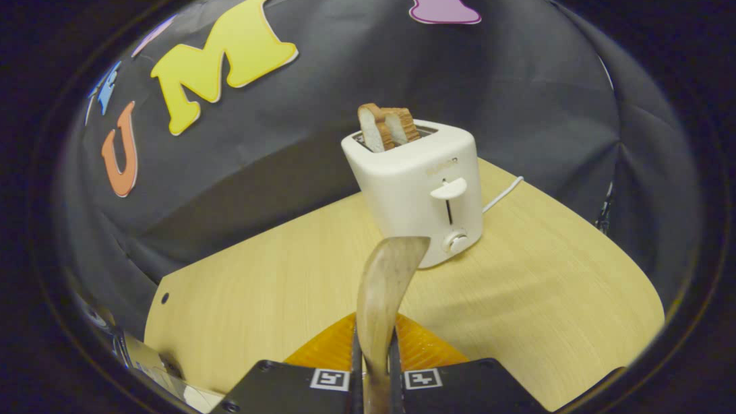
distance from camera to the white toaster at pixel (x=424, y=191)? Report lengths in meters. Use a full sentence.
From the viewpoint of this photo, the white toaster at pixel (x=424, y=191) is 0.217 meters away.

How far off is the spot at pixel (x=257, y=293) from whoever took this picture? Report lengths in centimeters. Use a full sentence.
In this image, the depth of the spot at pixel (x=257, y=293) is roughly 33.0 centimeters.

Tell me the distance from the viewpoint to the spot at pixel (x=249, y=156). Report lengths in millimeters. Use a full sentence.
The spot at pixel (x=249, y=156) sits 401 millimeters from the camera.

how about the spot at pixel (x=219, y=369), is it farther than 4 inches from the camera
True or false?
true

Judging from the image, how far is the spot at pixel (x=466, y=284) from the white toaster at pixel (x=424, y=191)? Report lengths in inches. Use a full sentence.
The distance separating the spot at pixel (x=466, y=284) and the white toaster at pixel (x=424, y=191) is roughly 5.5 inches.

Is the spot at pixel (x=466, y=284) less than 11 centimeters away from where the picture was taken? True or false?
false

